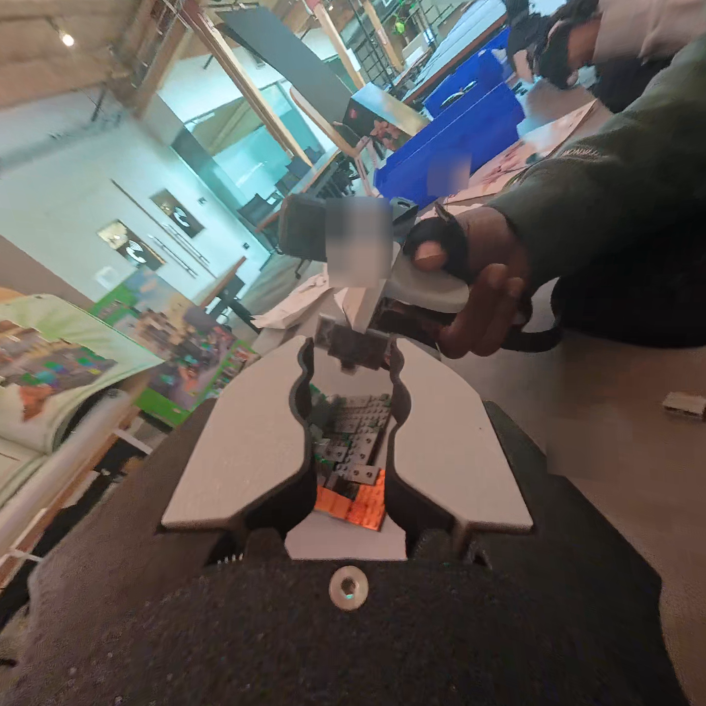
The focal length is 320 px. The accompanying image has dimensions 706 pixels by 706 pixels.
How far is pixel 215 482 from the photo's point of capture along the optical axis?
0.221 feet

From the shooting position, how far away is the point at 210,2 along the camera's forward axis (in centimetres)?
434.1

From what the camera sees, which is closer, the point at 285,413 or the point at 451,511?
the point at 451,511

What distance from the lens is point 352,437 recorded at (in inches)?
12.87

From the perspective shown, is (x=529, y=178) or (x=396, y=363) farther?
(x=529, y=178)

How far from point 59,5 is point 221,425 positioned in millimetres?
5594

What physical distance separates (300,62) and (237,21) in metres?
0.18

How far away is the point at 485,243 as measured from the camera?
22.1cm

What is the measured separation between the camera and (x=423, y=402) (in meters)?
0.09

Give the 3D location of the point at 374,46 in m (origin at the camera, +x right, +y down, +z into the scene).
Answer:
(0.334, -4.593, 5.077)

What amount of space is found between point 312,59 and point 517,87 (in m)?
0.62

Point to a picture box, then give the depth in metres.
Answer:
(186, 346), 0.588 metres

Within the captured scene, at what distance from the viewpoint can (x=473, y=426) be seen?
0.274 feet

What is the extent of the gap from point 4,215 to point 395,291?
537.0 cm

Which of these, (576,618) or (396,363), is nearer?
(576,618)

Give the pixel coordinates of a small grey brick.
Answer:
(685, 406)

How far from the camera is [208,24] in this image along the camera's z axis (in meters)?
4.23

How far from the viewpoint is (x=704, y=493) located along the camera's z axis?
149 mm

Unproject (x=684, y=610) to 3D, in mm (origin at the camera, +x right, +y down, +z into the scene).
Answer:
(137, 107, 129)
